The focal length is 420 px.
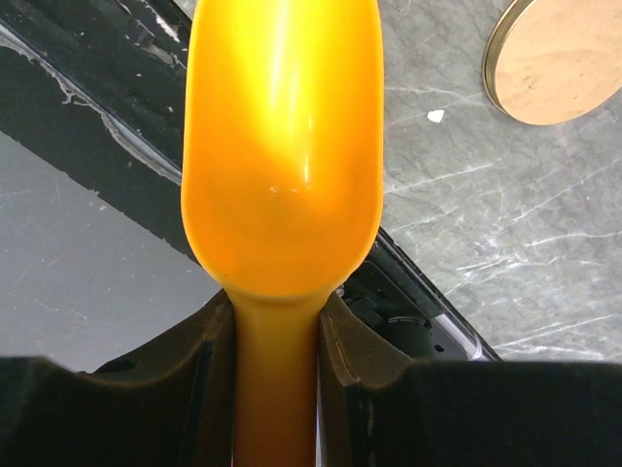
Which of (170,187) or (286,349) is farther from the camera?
(170,187)

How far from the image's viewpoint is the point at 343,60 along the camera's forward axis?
12.3 centimetres

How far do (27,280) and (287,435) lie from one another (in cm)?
29.9

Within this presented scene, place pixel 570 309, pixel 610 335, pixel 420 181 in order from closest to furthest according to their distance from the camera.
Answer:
pixel 420 181 → pixel 570 309 → pixel 610 335

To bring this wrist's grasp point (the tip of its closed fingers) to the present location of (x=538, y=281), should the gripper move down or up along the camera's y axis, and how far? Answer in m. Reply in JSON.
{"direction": "down", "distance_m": 0.024}

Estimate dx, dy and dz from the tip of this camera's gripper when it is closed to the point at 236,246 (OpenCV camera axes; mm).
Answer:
(-10, -14, -32)

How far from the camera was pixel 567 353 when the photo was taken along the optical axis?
0.464 meters

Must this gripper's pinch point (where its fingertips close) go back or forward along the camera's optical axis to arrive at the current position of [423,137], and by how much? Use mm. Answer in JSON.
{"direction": "forward", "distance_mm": 118}

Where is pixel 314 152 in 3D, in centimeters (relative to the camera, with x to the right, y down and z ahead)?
(0.1, -2.4, 12.4)

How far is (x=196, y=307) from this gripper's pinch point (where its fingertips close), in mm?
229

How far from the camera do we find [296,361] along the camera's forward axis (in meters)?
0.111

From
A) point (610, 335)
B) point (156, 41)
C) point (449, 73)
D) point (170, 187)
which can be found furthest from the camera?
point (610, 335)

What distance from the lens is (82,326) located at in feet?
1.182

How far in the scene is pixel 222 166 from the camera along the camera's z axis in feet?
0.398

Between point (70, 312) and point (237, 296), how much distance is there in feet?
0.989

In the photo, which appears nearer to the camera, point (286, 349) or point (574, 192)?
point (286, 349)

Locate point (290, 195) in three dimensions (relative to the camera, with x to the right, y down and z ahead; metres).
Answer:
(-0.006, -0.011, 0.121)

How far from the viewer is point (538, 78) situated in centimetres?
23.6

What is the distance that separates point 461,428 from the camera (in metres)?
0.031

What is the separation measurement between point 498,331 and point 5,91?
440 millimetres

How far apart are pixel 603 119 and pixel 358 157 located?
0.230 metres

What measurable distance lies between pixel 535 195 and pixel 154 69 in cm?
26.6

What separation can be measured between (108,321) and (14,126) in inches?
7.34

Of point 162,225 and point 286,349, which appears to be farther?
point 162,225

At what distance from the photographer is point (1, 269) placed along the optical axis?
30.8 centimetres

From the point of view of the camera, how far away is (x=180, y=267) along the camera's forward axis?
12.64 inches

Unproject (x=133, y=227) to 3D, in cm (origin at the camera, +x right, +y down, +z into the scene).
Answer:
(-12.4, -0.4, 29.1)
